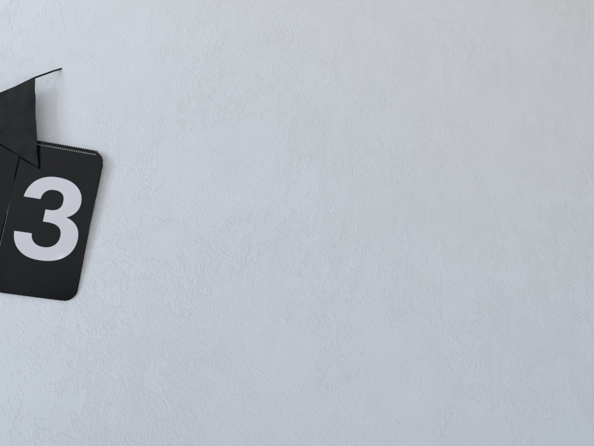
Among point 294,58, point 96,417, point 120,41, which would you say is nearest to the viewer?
point 96,417

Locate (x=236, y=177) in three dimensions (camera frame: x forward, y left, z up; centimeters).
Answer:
(111, 13, 11)

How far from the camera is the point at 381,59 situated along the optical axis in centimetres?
123

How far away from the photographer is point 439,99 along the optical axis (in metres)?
1.25

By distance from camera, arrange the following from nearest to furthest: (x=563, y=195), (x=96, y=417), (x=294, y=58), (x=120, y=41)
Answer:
(x=96, y=417), (x=120, y=41), (x=294, y=58), (x=563, y=195)

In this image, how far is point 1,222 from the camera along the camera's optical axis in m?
0.99

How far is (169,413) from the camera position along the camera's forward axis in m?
1.00

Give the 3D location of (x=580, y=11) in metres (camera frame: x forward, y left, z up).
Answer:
(1.38, -0.76, 0.58)

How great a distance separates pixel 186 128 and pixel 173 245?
254 mm

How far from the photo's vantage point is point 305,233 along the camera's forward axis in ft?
3.68

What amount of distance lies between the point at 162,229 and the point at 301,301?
33cm

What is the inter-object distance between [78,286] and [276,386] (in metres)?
0.44

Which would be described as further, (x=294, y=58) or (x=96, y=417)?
(x=294, y=58)

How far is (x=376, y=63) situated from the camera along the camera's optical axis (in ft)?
4.02

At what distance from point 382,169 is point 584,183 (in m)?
0.54

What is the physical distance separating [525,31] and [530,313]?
0.72 metres

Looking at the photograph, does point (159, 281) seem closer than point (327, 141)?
Yes

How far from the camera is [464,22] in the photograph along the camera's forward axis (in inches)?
51.1

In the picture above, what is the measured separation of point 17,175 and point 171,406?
541 mm

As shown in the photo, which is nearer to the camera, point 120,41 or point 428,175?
point 120,41

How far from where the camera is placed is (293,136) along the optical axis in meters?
1.15

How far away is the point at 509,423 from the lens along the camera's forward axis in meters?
1.15

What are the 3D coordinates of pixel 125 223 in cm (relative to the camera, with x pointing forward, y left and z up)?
(104, 35, 1)
